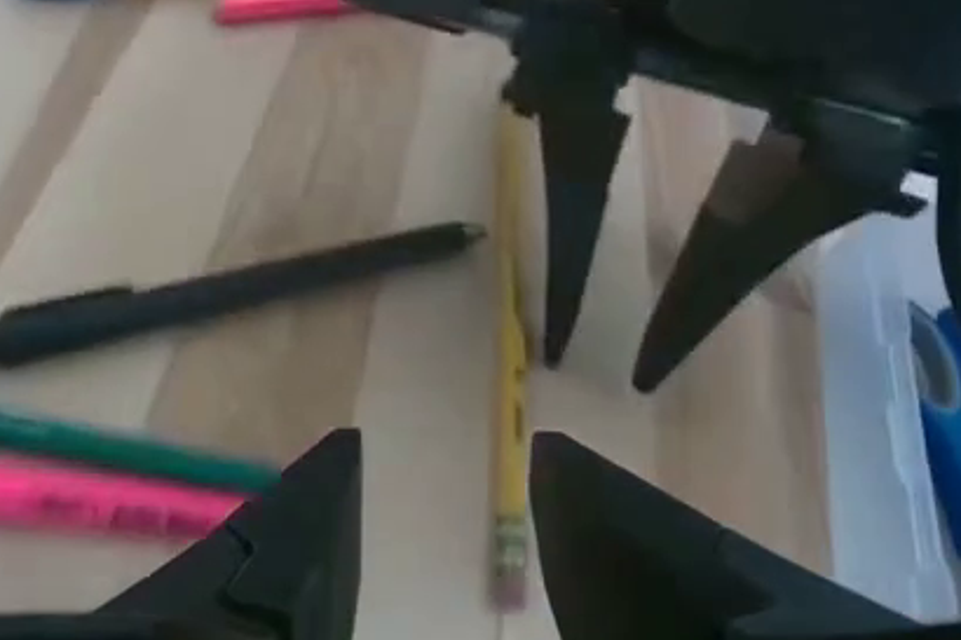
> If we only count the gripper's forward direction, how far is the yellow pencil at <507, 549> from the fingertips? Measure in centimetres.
5.5 centimetres
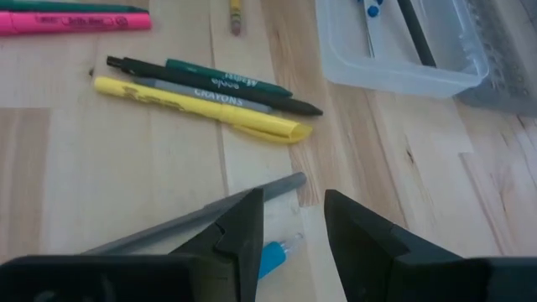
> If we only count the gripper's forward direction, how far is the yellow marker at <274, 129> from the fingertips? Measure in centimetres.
7.8 centimetres
